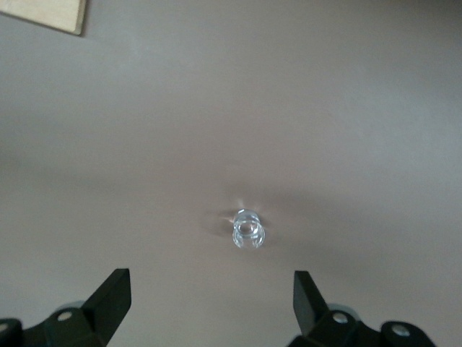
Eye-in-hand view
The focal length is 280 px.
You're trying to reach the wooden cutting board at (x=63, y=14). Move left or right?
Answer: left
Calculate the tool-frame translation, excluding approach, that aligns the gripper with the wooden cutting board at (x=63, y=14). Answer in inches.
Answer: left 9.0 and up 10.2
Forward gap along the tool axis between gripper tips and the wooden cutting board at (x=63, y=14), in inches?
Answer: 10.4
